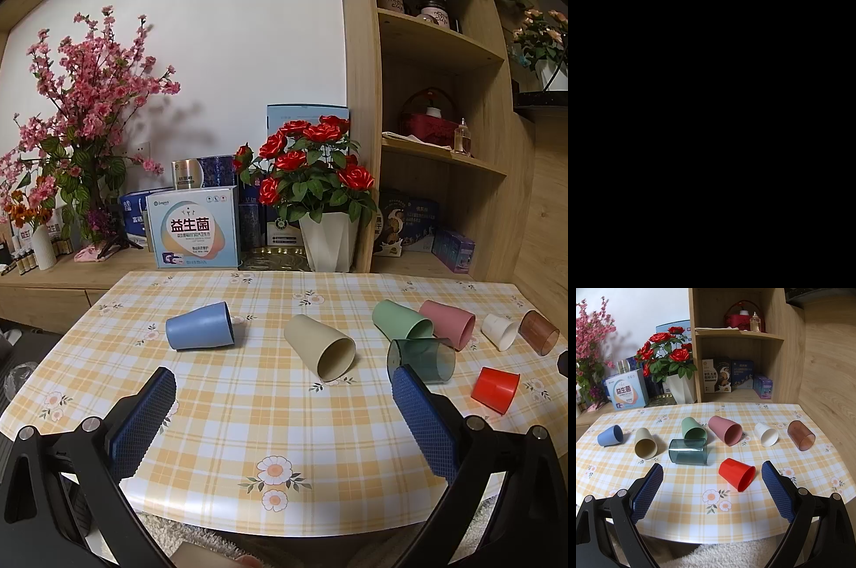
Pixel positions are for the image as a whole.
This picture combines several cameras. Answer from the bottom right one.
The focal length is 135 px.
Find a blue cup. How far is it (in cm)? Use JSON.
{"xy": [610, 435], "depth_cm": 39.8}
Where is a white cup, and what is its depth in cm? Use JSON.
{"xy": [766, 434], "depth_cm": 40.5}
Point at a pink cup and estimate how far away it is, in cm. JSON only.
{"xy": [725, 430], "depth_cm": 37.5}
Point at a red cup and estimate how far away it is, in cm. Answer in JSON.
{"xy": [737, 473], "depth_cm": 26.3}
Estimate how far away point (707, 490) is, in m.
0.29
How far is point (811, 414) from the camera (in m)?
0.52
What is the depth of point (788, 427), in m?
0.41
